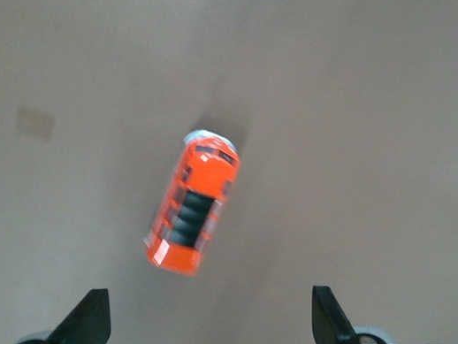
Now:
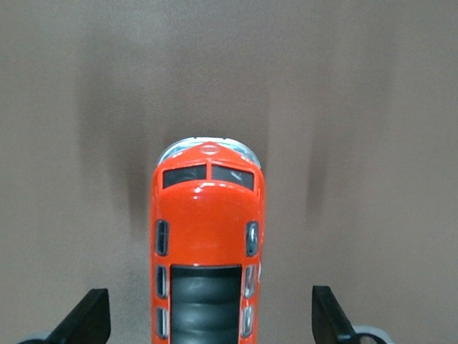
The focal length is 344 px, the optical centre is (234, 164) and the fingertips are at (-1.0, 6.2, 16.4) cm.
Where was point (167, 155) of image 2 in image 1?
[196, 137]
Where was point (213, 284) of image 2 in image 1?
[201, 201]
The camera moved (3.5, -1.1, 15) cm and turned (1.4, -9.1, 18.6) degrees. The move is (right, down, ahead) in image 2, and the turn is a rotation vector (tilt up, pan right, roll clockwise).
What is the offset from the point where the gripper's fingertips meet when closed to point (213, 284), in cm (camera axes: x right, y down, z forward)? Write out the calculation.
Same point in image 1: (201, 201)
Lens distortion: small
Corrected for the turn = (201, 201) rotated by (-1.4, 9.1, -18.6) degrees = (270, 209)
Parallax in y = 209 - 284 = -75 px
Pixels from centre = 209 - 164 = 45 px
Depth = (focal length * move down - pixels from centre * move ahead) / parallax = (344 * (-1.1) - 45 * 15) / (-75) = (-378.4 - 675) / (-75) = -1053.4 / (-75) = 14.0 cm
Right of the camera = (x - centre x) * depth / focal length = (213 - 234) * 14.0 / 344 = -0.9 cm
Down from the camera = (y - centre y) * depth / focal length = (284 - 164) * 14.0 / 344 = 4.9 cm
From the fingertips = (right, down, depth) - fingertips = (-0.9, 4.9, 14.0) - (-1.0, 6.2, 16.4) = (0.1, -1.3, -2.4) cm
Between the fingers? maybe
